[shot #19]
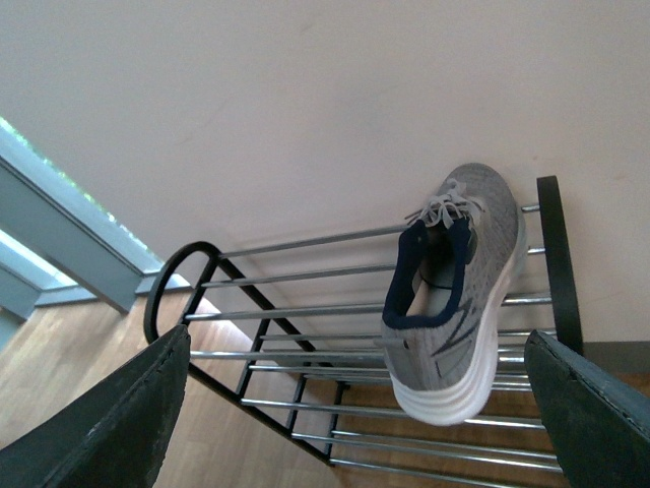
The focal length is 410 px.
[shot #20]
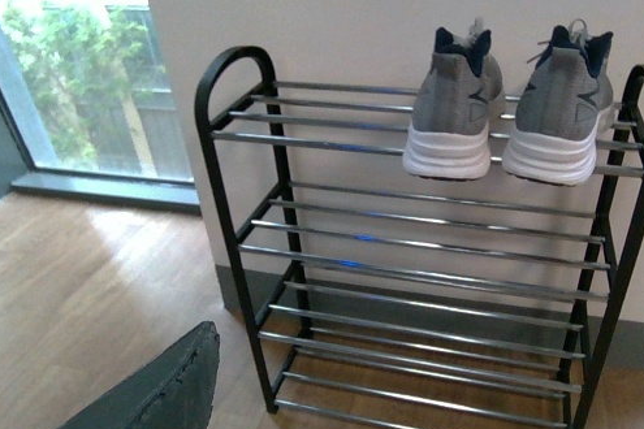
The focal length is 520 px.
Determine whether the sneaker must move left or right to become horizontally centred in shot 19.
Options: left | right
left

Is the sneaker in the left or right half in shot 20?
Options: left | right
right

